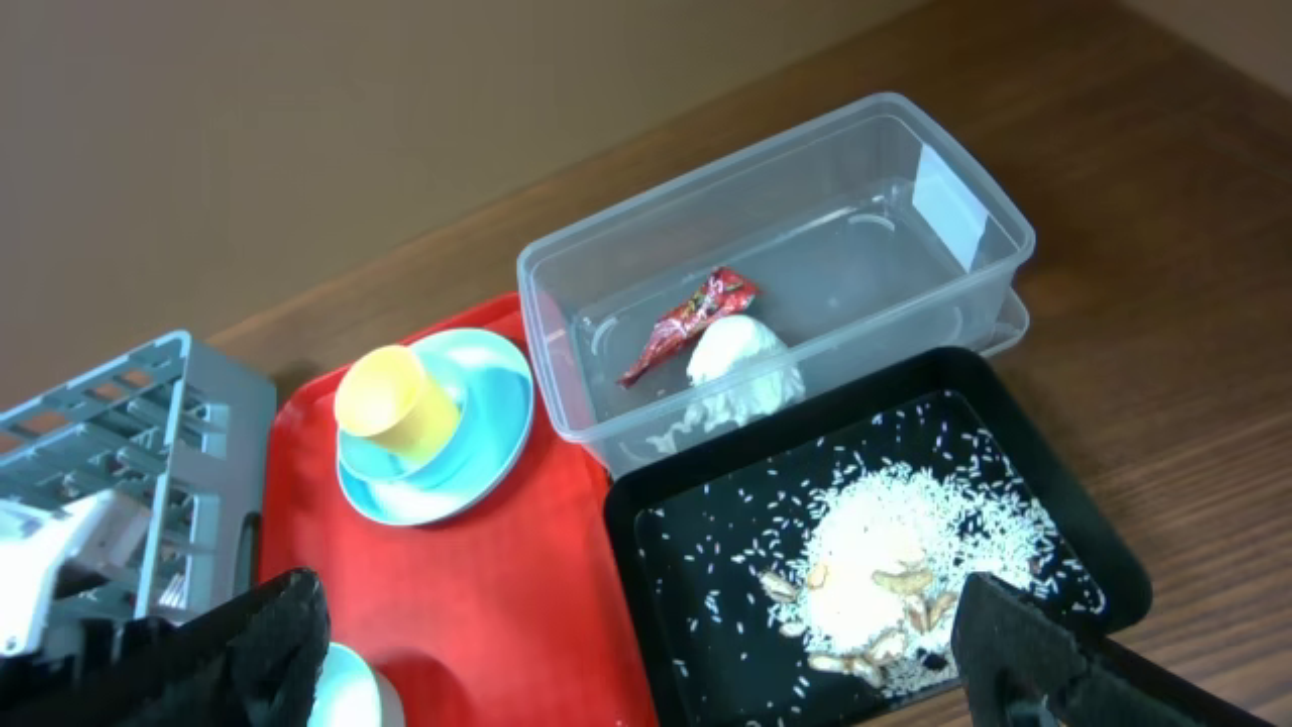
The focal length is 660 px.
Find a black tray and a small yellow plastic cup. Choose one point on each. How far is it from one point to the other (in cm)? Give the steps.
Black tray: pixel (733, 689), depth ~ 39.1 cm
Small yellow plastic cup: pixel (392, 406), depth ~ 47.0 cm
Gap in the image plane ~ 28.6 cm
Depth gap = 47.0 - 39.1 = 7.9 cm
Straight-line distance = sqrt(gap in the image plane**2 + depth gap**2) = sqrt(28.6**2 + 7.9**2) = 29.7 cm
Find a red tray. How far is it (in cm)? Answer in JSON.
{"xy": [473, 598], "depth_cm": 47.2}
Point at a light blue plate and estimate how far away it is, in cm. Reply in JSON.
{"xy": [418, 497], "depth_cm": 52.1}
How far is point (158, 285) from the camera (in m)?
0.685
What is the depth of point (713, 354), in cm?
47.8
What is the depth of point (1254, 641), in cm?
33.5
